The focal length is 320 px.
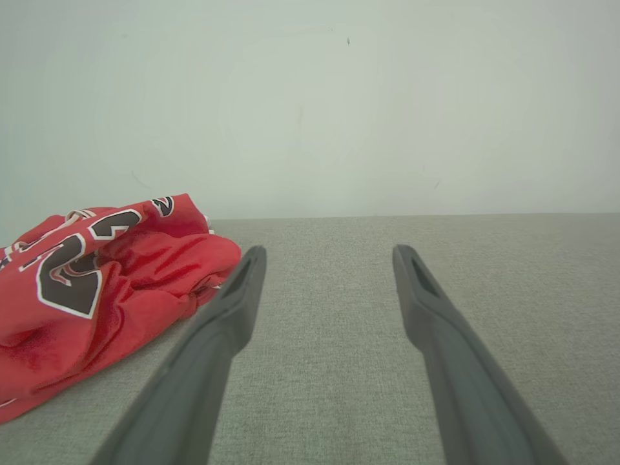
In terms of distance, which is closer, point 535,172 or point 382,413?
point 382,413

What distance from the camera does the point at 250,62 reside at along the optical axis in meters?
0.539

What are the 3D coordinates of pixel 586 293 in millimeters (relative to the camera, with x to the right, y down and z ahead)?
(269, 59, 281)

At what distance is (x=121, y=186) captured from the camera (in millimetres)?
635

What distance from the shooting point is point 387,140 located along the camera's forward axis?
0.587 m

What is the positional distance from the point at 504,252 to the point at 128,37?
25.72 inches

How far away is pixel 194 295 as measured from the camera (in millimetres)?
284

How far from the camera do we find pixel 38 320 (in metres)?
0.198

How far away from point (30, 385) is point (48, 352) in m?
0.022

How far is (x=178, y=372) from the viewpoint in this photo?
0.064 m

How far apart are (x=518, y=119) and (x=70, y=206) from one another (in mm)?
899

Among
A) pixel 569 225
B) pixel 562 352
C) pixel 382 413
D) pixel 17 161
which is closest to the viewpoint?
pixel 382 413

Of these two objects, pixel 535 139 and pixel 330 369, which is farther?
pixel 535 139

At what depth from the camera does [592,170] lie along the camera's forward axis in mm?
599

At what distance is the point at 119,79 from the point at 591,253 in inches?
29.68

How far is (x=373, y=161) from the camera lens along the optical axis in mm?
605

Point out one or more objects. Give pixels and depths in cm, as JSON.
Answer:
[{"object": "jersey", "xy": [61, 304], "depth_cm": 20.0}]

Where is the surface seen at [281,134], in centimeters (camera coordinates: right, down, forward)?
(-5.3, -18.0, 58.8)
